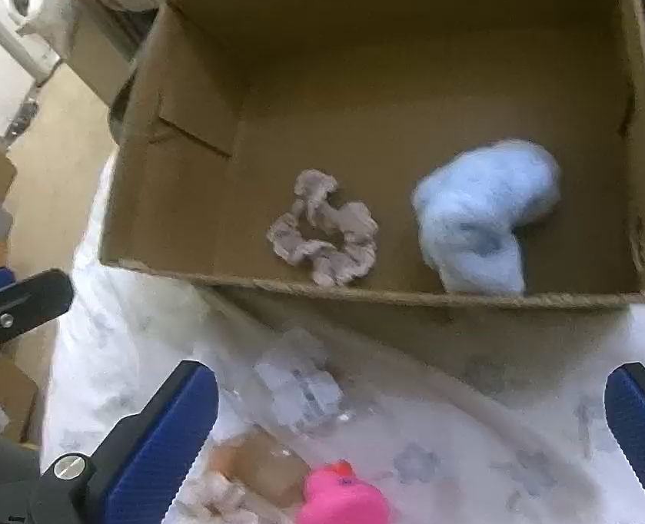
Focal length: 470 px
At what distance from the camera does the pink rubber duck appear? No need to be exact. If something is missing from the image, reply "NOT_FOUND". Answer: 19 centimetres
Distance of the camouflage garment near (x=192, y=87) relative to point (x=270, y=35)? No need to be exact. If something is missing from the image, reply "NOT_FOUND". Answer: NOT_FOUND
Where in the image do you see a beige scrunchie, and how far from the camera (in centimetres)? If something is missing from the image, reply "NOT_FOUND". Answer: (x=325, y=230), 30 centimetres
